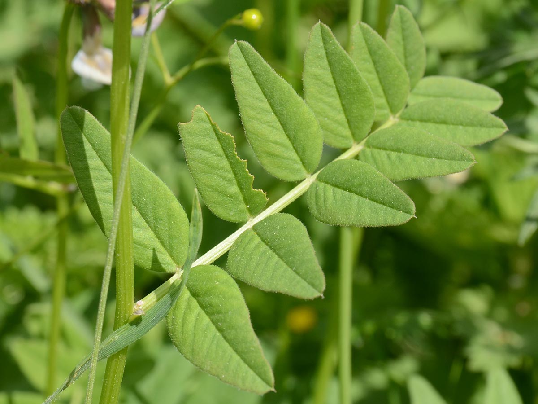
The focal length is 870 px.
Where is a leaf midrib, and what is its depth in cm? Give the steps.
Pixel: (132, 202)
Edges: (68, 109), (177, 265)
Span in pixels = √((177 − 68)² + (265 − 109)²) = 190 px
Physical span ≈ 2.3 cm
Distance from the camera = focal length × physical span / span in pixels = 870 × 2.3 / 190 = 10.5 cm
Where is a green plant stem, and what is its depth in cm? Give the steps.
Pixel: (264, 213)
Edges: (143, 302), (395, 119)
Span in pixels = √((395 − 143)² + (302 − 119)²) = 311 px
Physical span ≈ 3.9 cm
Distance from the camera = focal length × physical span / span in pixels = 870 × 3.9 / 311 = 10.9 cm
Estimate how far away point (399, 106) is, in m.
0.123
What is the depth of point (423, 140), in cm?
11.0
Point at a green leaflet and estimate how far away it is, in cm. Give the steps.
Pixel: (145, 194)
Edges: (62, 115), (183, 263)
Span in pixels = √((183 − 62)² + (263 − 115)²) = 191 px
Physical span ≈ 2.3 cm
Distance from the camera = focal length × physical span / span in pixels = 870 × 2.3 / 191 = 10.5 cm
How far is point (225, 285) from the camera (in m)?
0.100
